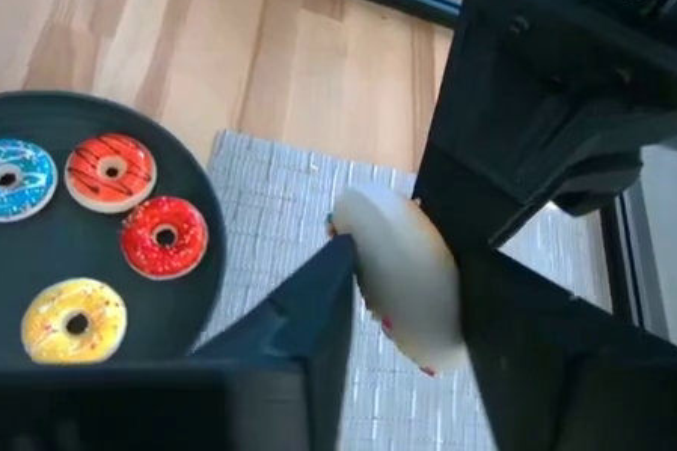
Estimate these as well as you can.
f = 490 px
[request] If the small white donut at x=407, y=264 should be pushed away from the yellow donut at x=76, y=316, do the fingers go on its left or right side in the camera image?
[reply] left
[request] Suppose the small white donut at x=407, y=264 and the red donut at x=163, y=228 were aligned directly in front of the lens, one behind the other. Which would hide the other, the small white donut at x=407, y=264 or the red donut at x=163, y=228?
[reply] the small white donut
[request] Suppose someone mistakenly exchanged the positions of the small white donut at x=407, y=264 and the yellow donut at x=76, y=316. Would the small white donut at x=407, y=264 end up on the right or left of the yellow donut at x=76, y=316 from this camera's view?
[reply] left
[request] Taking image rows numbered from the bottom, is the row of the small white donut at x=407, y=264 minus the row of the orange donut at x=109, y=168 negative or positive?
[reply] negative
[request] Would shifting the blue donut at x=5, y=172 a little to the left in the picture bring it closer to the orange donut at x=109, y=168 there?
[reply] no
